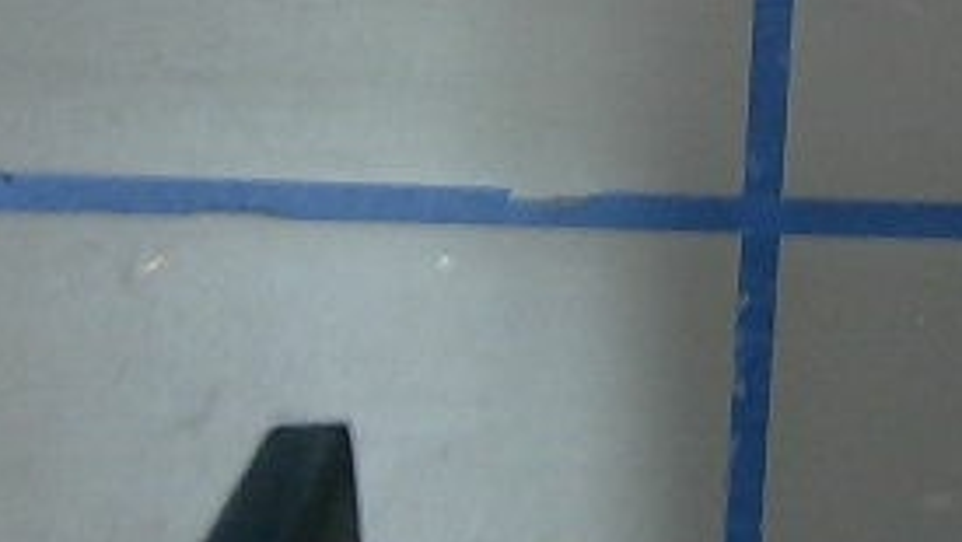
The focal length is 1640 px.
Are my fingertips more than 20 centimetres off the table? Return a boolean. True
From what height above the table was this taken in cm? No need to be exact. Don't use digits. Forty-one centimetres
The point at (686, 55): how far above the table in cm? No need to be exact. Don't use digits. Zero centimetres
